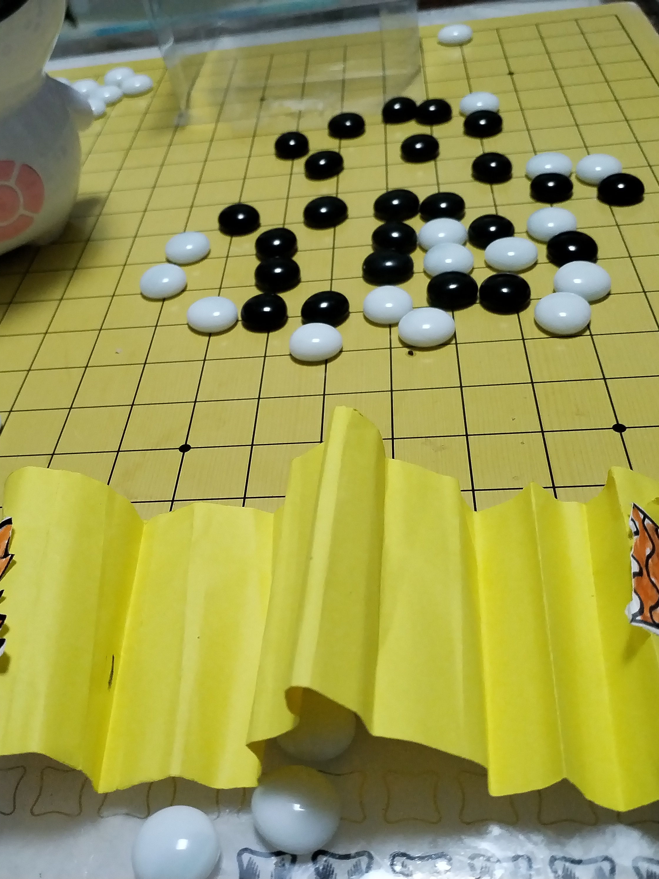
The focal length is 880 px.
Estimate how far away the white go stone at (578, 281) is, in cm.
32.3
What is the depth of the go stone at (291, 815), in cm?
19.9
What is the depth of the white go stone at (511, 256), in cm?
34.3
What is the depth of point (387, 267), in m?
0.34
